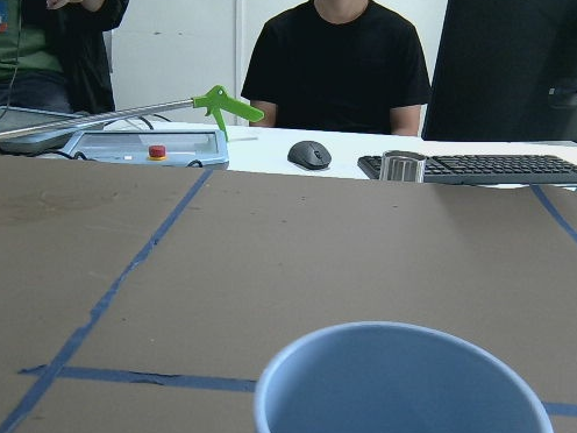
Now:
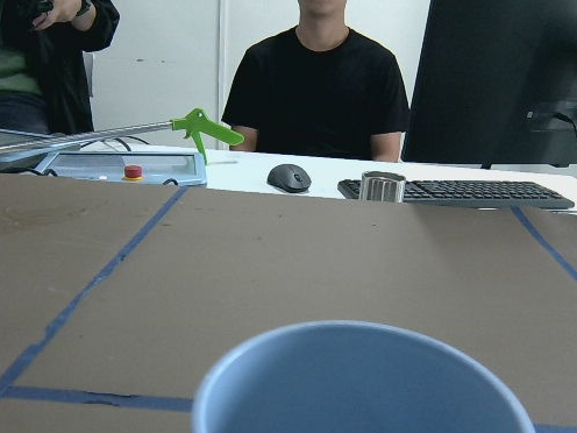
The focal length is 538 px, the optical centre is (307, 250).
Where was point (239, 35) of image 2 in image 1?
[256, 6]
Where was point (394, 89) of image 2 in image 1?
[414, 61]
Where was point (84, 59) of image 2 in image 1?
[103, 35]
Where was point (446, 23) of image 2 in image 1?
[468, 1]
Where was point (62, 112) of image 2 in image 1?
[83, 89]
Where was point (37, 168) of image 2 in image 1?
[65, 149]
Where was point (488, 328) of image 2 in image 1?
[506, 310]
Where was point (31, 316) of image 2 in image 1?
[76, 299]
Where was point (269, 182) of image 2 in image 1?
[289, 159]
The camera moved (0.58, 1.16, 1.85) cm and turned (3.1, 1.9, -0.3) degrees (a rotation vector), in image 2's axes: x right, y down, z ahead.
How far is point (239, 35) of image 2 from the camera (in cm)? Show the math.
Same point in image 1: (256, 6)
Lens distortion: small
With the camera's turn undone = (256, 6) rotated by (-3.1, -1.9, 0.3) degrees = (240, 39)
Shift in y = 39 − 35 = 4 px, too small to triangulate
Estimated depth ≈ 238.9 cm
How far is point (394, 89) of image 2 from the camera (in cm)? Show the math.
Same point in image 1: (414, 61)
Lens distortion: small
With the camera's turn undone = (414, 61) rotated by (-3.1, -1.9, 0.3) degrees = (395, 95)
Shift in y = 95 − 89 = 6 px, too small to triangulate
Estimated depth ≈ 150.3 cm
